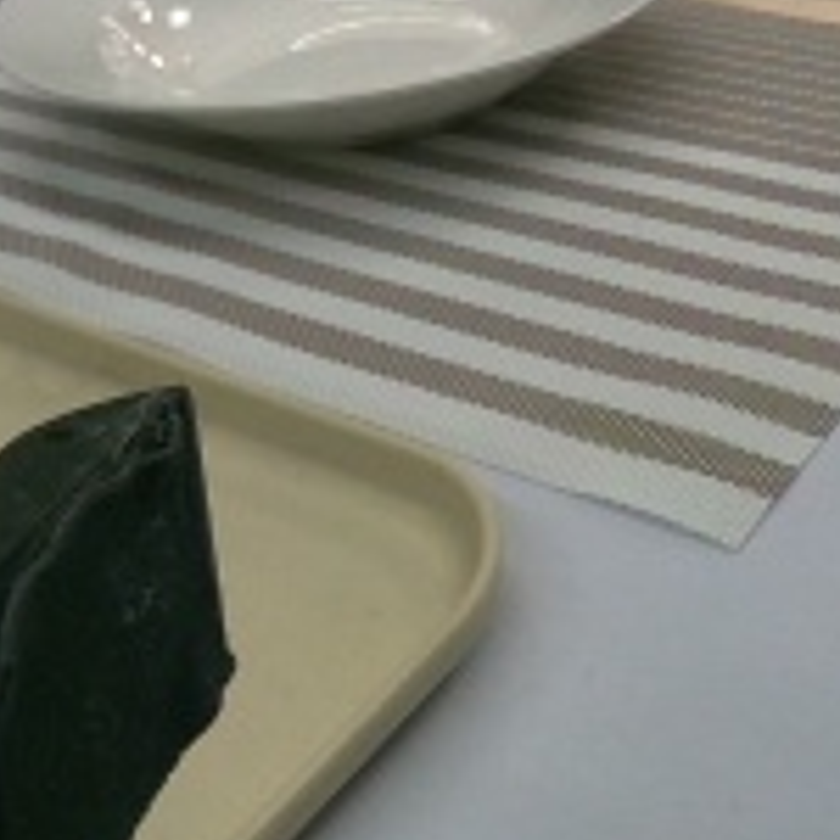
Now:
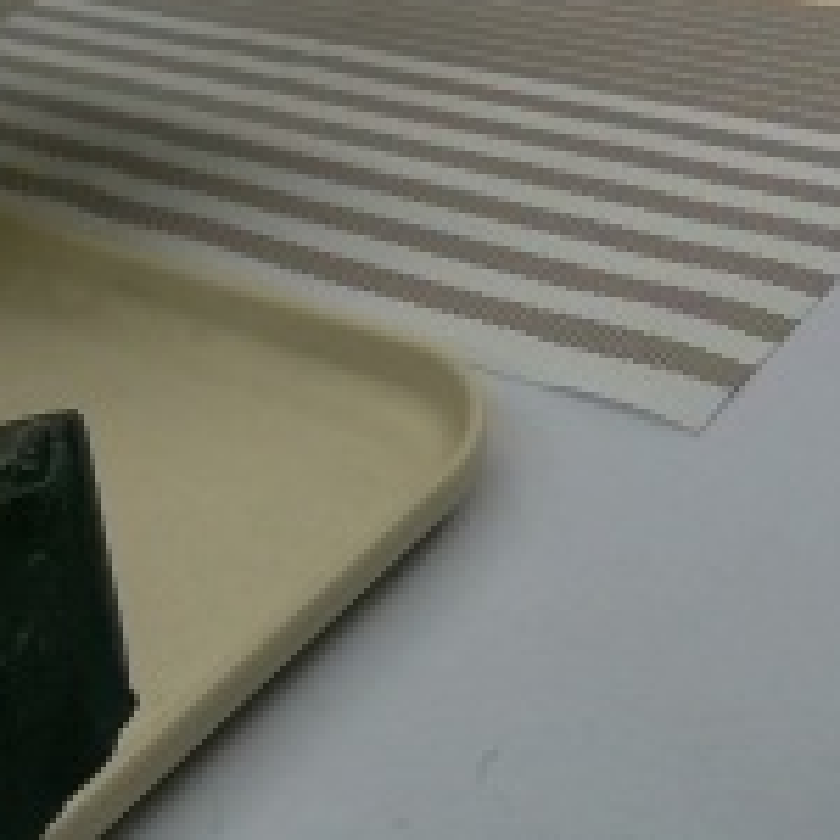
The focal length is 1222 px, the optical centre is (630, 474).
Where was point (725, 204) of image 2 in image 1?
[763, 268]
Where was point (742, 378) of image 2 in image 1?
[783, 482]
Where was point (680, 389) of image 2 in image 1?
[719, 496]
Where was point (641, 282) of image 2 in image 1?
[674, 363]
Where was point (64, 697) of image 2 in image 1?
on the gripper
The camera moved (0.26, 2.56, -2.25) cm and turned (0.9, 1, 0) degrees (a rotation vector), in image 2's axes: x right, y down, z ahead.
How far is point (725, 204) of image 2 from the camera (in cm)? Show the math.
Match in image 1: (763, 268)
Lens distortion: small
Without the rotation = (763, 268) rotated by (-0.9, -1, 0) degrees = (741, 288)
Shift in y = 288 - 204 = 84 px
Pixels from centre = 288 - 474 = -186 px
Depth = (focal length * move down - pixels from centre * move ahead) / shift = (1222 * 2.56 - (-186) * (-2.25)) / 84 = (3128.32 - 418.5) / 84 = 2709.82 / 84 = 32.3 cm
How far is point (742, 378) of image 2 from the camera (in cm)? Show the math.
Match in image 1: (783, 482)
Lens distortion: small
Without the rotation = (783, 482) rotated by (-0.9, -1, 0) degrees = (761, 501)
Shift in y = 501 - 378 = 123 px
Pixels from centre = 501 - 474 = 27 px
Depth = (focal length * move down - pixels from centre * move ahead) / shift = (1222 * 2.56 - 27 * (-2.25)) / 123 = (3128.32 - (-60.75)) / 123 = 3189.07 / 123 = 25.9 cm
